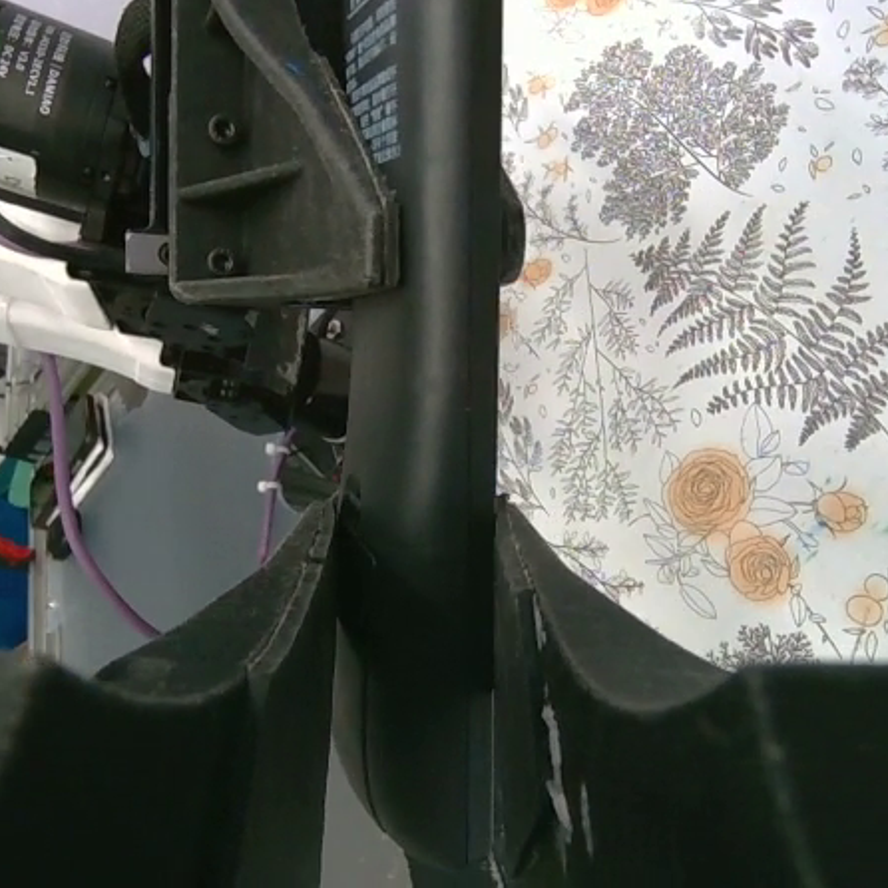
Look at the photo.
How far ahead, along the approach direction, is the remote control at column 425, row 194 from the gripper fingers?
1.9 centimetres

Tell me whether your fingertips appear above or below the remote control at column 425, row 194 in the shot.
below

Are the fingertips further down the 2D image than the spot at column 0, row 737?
no

